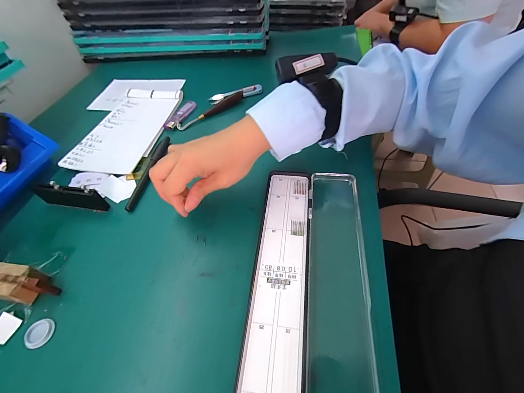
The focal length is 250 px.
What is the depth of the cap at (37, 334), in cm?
23.6
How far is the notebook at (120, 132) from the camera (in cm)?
42.6
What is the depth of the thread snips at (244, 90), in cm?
46.8
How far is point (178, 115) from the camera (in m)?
0.431
